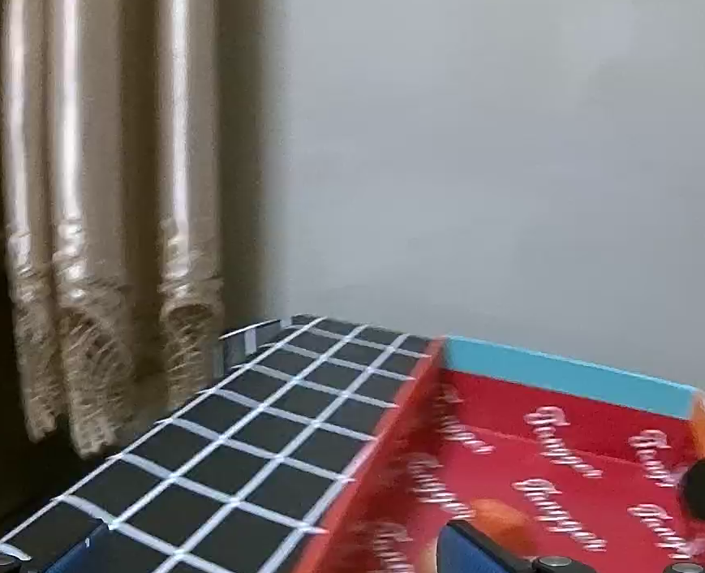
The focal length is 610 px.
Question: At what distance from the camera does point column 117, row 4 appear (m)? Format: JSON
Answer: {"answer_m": 0.474}

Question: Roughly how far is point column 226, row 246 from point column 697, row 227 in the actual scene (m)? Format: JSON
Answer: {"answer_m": 0.473}

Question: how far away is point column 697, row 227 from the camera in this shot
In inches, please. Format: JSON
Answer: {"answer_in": 18.3}

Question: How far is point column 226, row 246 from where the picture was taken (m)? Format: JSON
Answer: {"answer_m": 0.648}

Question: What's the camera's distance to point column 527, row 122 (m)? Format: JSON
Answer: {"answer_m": 0.505}

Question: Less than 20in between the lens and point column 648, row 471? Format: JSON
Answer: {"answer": true}

